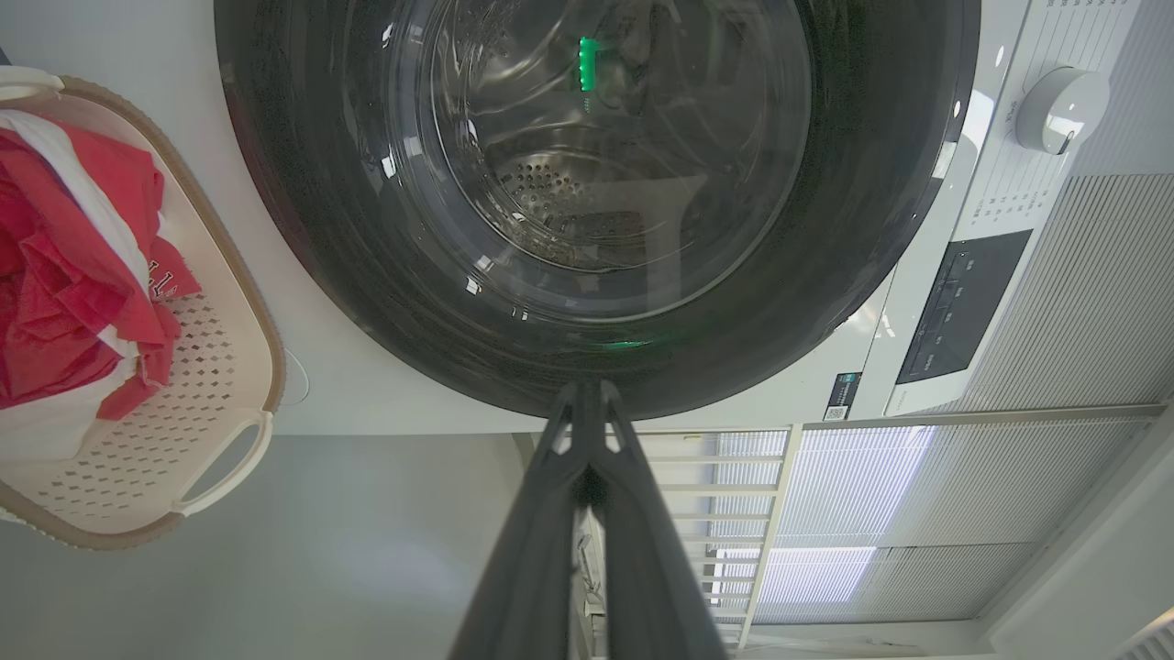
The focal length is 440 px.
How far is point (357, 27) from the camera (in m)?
0.28
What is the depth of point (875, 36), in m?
0.26
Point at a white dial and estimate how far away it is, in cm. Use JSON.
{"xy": [1059, 105], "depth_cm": 29.4}
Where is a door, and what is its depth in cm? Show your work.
Position in the image: (854, 183)
Endpoints: (267, 209), (926, 209)
Apparent size = 926 - 267 = 659 px
True size ≈ 48.8 cm
Distance = focal length · true size / apparent size = 440 · 48.8 / 659 = 32.6 cm
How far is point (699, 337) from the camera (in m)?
0.40
